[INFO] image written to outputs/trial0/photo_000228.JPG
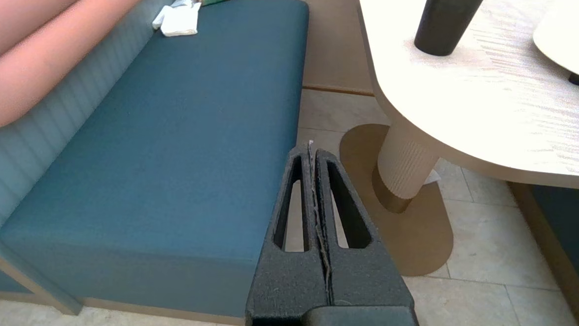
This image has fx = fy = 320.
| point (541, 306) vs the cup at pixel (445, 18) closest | cup at pixel (445, 18) |
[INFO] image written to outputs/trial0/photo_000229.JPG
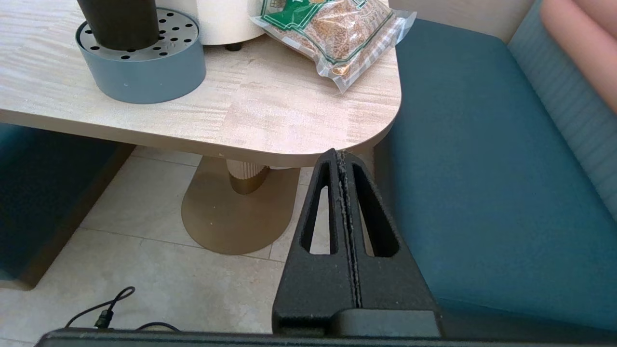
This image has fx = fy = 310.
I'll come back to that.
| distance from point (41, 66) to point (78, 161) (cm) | 65 |
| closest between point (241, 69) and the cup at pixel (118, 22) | cup at pixel (118, 22) |
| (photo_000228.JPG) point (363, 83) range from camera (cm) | 156 |
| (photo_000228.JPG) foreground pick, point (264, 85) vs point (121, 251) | point (121, 251) |
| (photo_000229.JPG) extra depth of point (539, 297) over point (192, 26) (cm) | 22 |
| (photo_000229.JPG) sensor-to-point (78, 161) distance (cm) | 89 |
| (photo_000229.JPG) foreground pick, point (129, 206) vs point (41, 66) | point (41, 66) |
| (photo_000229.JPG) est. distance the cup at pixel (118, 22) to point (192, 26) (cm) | 8 |
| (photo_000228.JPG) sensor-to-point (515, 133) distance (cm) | 38 |
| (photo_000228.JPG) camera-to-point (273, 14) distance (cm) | 116 |
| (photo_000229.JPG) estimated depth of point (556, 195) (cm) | 73 |
